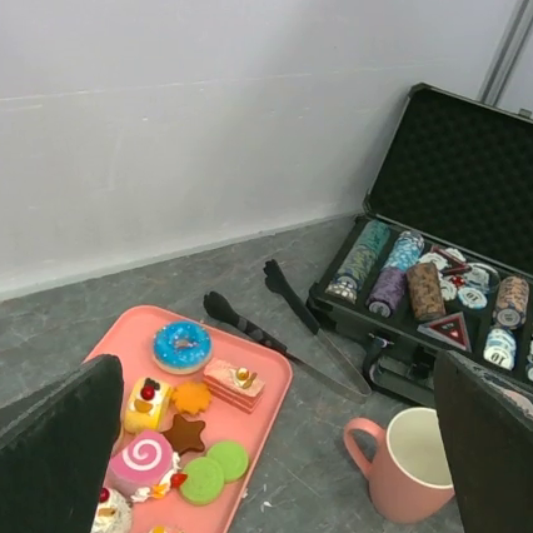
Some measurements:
> Does the pink swirl pastry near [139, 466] appear somewhere other than right of the photo's centre?
yes
> Suppose someone pokes the pink swirl pastry so it slides right in the picture; does it go away from the centre or toward the centre of the frame?
toward the centre
